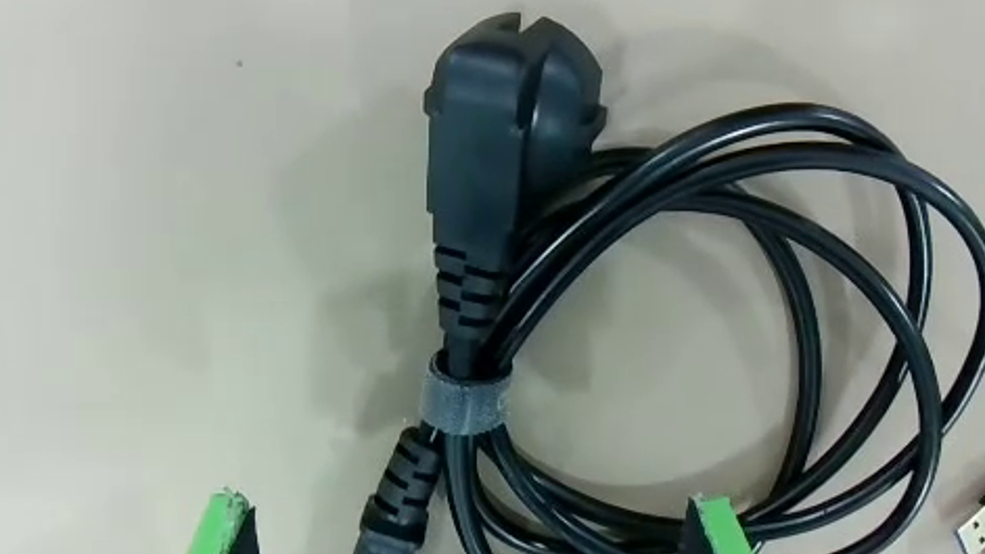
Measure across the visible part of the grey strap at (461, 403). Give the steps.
Physical size ≈ 1.9 cm
Opposite edges: (423, 397), (505, 412)
Size in the image = √((505 - 423)² + (412 - 397)²) = 83 px
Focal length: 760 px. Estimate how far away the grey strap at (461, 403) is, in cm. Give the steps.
Distance from the camera = focal length · physical size / size in the image = 760 · 1.9 / 83 = 17.4 cm
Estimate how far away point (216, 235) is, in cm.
18.0
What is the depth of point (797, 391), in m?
0.181
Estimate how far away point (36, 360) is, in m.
0.192
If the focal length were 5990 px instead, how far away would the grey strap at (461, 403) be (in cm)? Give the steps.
Distance from the camera = focal length · physical size / size in the image = 5990 · 1.9 / 83 = 137.1 cm
